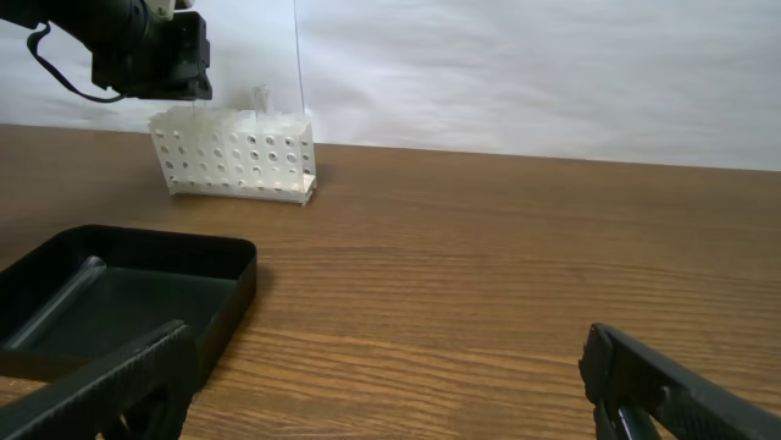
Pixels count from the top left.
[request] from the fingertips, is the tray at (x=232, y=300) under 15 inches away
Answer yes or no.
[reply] yes
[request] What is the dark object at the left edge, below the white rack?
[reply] a black tray
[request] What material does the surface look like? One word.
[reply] wood
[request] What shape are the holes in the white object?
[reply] round
